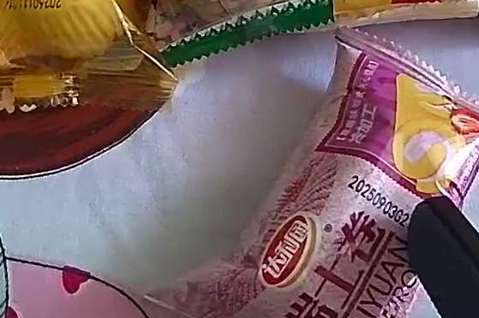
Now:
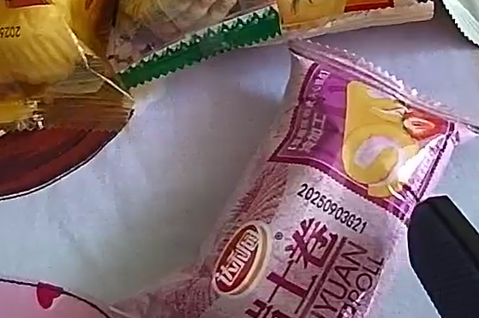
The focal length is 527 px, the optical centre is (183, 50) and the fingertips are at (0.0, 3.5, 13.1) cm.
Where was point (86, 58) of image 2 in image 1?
[130, 33]
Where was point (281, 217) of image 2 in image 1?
[331, 208]
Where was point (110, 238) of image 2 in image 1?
[143, 223]
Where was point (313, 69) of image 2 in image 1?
[361, 59]
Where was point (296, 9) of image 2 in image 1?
out of view
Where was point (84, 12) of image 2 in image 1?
out of view
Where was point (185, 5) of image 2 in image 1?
out of view
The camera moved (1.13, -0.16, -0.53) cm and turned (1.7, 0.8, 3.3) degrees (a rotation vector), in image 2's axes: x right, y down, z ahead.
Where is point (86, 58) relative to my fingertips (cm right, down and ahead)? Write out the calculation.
Match in image 1: (130, 33)
Lens distortion: small
Without the rotation = (130, 33) rotated by (-1.7, -0.8, -3.3) degrees = (122, 52)
Parallax in x = 122 - 86 = 36 px
Pixels from centre = 122 - 183 = -61 px
Depth = (focal length · move right - pixels from centre · move ahead) / parallax = (527 · 1.13 - (-61) · (-0.53)) / 36 = (595.51 - 32.33) / 36 = 563.18 / 36 = 15.6 cm
Right of the camera = (x - centre x) · depth / focal length = (86 - 183) · 15.6 / 527 = -2.9 cm
Down from the camera = (y - centre y) · depth / focal length = (58 - 50) · 15.6 / 527 = 0.2 cm
Offset = (right, down, depth) - fingertips = (-2.9, 0.2, 15.6) - (0.0, 3.5, 13.1) = (-2.9, -3.3, 2.5) cm
Between the fingers? no
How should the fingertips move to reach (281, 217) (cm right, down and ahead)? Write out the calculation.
Match in image 1: (331, 208)
Lens distortion: too large to triangulate
Depth ≈ 11.7 cm
Right of the camera ≈ 2.3 cm
Down from the camera ≈ 3.9 cm
Offset = (right, down, depth) - fingertips = (2.3, 3.9, 11.7) - (0.0, 3.5, 13.1) = (2.3, 0.4, -1.4) cm
Between the fingers? maybe
